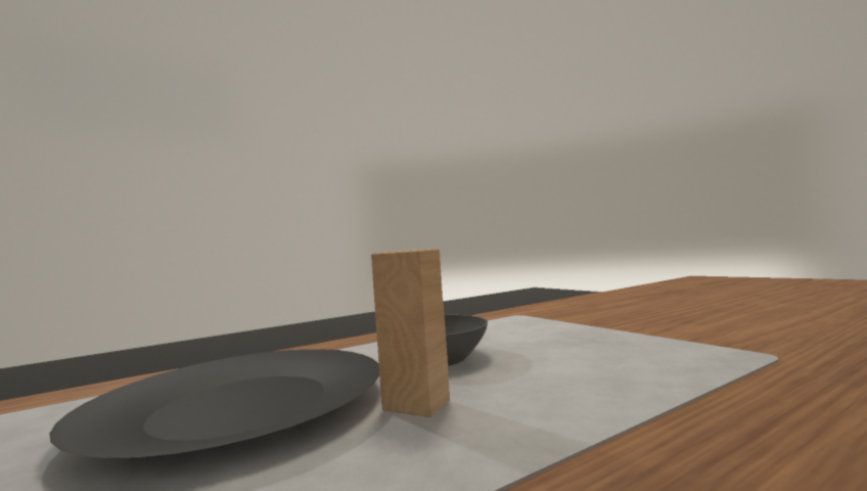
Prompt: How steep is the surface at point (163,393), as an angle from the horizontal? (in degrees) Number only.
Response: 18

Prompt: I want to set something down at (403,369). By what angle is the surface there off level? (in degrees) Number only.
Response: 90

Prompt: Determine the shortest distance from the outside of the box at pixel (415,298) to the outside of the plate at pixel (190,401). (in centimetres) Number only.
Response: 0.7

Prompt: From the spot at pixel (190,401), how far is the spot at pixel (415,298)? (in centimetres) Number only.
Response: 21.0

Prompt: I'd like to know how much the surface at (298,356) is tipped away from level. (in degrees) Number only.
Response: 15

